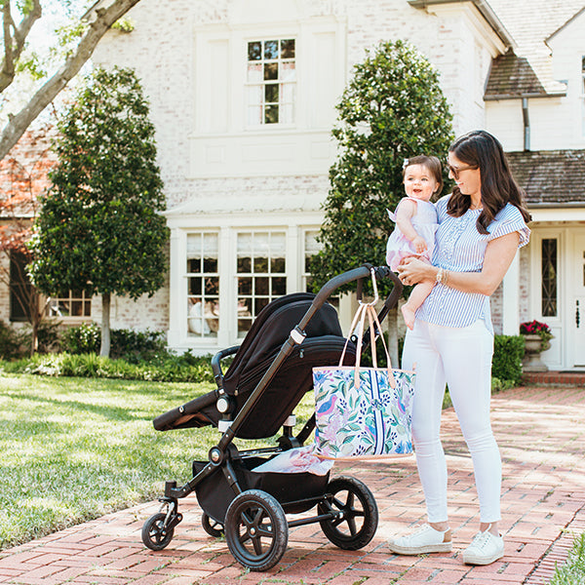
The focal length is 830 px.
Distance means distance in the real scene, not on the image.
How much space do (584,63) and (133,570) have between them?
1460cm

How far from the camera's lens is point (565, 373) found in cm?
1443

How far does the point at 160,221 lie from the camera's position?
47.4 feet

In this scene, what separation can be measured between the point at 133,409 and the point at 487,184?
6.75 metres

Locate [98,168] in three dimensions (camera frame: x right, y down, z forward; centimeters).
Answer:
(-329, -211, 1407)

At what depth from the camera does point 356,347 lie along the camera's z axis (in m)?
4.21

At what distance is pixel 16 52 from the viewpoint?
1136cm

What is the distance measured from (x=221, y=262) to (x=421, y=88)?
15.2ft

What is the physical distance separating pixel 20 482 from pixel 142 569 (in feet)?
7.25

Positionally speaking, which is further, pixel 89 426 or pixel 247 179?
pixel 247 179

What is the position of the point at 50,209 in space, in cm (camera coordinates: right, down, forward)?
(-412, -142, 1405)

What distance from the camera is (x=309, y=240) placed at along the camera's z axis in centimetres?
1424

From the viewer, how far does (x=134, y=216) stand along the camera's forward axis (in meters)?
14.0

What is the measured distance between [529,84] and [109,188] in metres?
8.01

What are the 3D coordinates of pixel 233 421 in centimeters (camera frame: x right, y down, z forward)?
(-30, 66, 420)

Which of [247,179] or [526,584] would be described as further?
[247,179]

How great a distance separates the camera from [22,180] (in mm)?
15766

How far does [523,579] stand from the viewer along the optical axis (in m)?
3.76

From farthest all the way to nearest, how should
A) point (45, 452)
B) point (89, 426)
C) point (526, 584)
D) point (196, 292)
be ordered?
point (196, 292), point (89, 426), point (45, 452), point (526, 584)

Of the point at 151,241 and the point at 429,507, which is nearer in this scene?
the point at 429,507

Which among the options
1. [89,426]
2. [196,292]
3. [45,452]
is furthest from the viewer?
[196,292]

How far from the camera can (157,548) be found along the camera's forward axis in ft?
14.1

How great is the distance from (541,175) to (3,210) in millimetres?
10232
